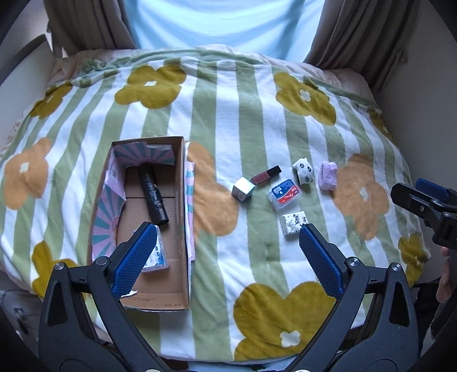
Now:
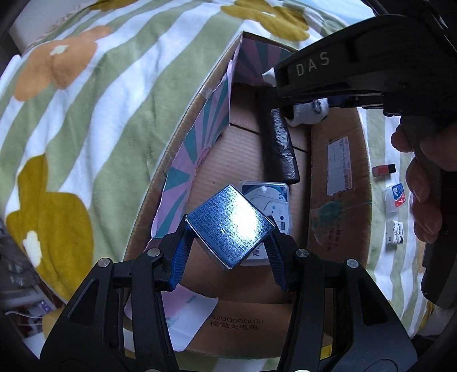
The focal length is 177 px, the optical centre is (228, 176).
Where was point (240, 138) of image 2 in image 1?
[135, 204]
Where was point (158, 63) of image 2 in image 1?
[85, 168]
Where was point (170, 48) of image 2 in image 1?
[88, 153]
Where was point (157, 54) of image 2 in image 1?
[83, 161]
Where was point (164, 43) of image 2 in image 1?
[84, 149]
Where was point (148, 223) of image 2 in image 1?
[90, 256]
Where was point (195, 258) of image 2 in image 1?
hidden
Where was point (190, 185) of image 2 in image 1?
[112, 238]
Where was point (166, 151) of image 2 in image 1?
[89, 230]
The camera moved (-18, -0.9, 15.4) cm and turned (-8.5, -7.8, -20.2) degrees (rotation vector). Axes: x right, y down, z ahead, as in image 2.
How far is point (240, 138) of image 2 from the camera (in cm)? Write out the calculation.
Same point in image 1: (135, 204)
Lens distortion: too large to triangulate
Depth ≈ 23.0 cm
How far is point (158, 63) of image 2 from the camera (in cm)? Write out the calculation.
Same point in image 1: (85, 168)
Lens distortion: too large to triangulate
Depth ≈ 24.1 cm
